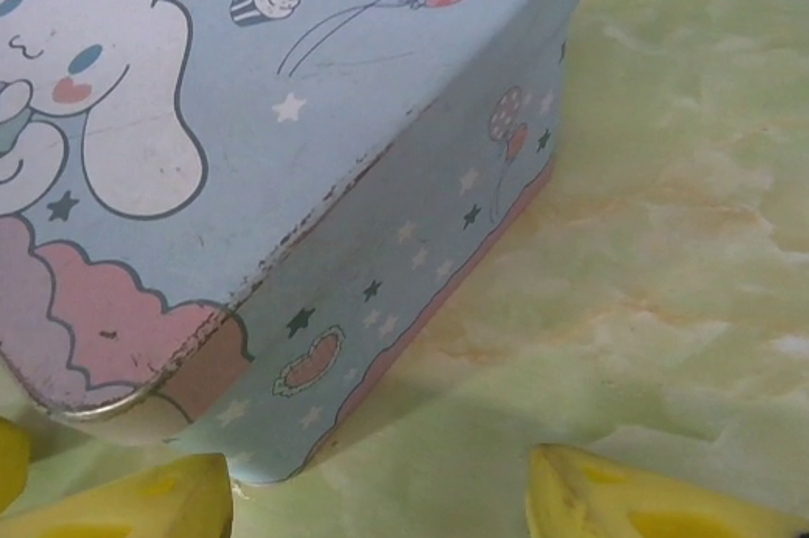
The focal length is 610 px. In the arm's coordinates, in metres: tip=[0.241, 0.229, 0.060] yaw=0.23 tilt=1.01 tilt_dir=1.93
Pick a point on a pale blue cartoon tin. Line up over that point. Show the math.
Pale blue cartoon tin: pixel (252, 101)
Spot straight below the gripper: (424, 524)
Gap right in the image ~ -0.015 m
Gap up in the image ~ 0.058 m
Image right, in the arm's axes = (cos(yaw), sin(yaw)) = (cos(0.23), sin(0.23)) = (0.974, 0.228)
Image up, in the arm's axes = (-sin(yaw), cos(yaw)) = (-0.228, 0.974)
Move = gap right * image right + gap up * image up = -0.015 * (0.974, 0.228) + 0.058 * (-0.228, 0.974) = (-0.028, 0.053) m
Goal = tip + move = (0.241, 0.229) + (-0.028, 0.053) = (0.213, 0.282) m
Distance to move = sqrt((-0.028)**2 + 0.053**2) = 0.060 m
Lined up before the move (within 0.02 m)? 0.060 >= 0.02, so no
